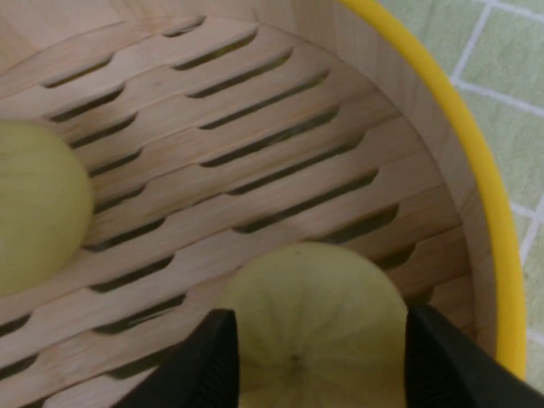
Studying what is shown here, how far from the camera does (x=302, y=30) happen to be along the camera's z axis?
0.640 feet

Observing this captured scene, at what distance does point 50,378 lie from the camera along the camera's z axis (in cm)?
17.0

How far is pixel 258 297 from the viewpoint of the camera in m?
0.13

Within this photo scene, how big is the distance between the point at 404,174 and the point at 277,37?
0.07m

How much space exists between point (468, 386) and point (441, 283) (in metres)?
0.08

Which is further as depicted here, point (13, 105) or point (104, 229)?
point (13, 105)

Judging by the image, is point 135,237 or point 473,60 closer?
point 135,237

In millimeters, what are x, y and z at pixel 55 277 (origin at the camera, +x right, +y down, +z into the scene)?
(-74, 25, 180)

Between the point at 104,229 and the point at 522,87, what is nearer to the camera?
the point at 104,229

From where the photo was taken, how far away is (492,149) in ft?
0.66

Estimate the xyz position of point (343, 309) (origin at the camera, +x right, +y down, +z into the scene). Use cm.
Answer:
(1.7, 2.5, 12.2)

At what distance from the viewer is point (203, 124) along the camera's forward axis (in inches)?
7.48

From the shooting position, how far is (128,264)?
6.90 inches

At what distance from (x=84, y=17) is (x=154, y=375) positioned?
17.1 centimetres

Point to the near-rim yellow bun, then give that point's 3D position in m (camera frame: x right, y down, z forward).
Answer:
[314,317], at (0.010, 0.027, 0.122)

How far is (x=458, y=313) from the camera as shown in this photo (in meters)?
0.15

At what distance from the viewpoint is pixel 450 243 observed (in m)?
0.16

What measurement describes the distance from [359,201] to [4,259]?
0.11m
